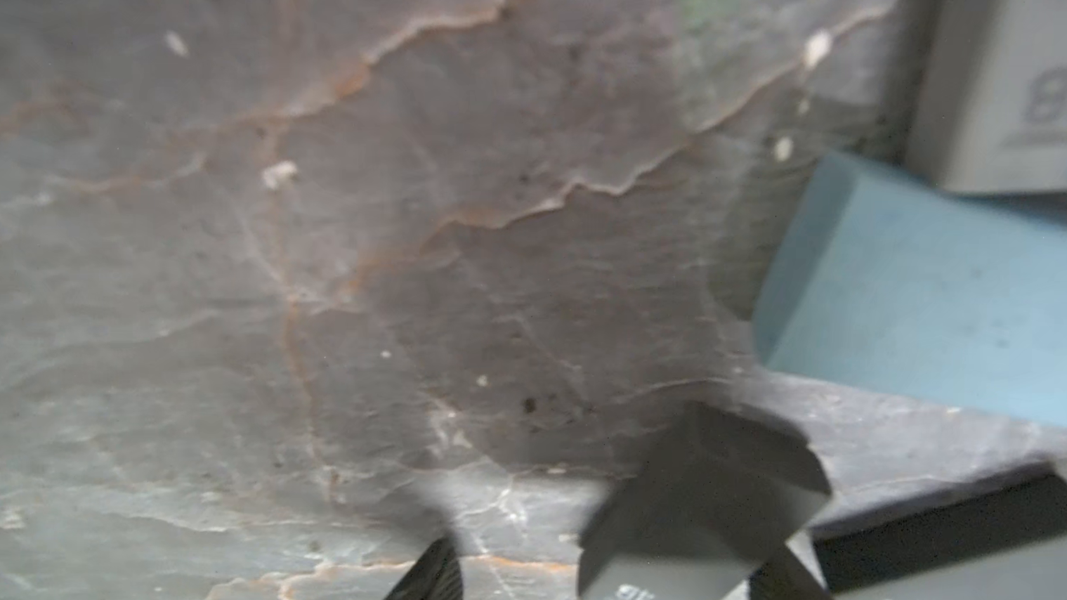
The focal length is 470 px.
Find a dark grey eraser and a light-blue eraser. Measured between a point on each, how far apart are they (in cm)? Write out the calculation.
Dark grey eraser: at (728, 488), depth ≈ 7.0 cm
Light-blue eraser: at (1000, 307), depth ≈ 5.5 cm
Gap across the image ≈ 3.7 cm
Depth gap = 7.0 - 5.5 = 1.5 cm
Distance = sqrt(gap across the image^2 + depth gap^2) = sqrt(3.7^2 + 1.5^2) = 4.0 cm
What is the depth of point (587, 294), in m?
0.064
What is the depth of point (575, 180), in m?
0.056
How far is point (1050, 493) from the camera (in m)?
0.080
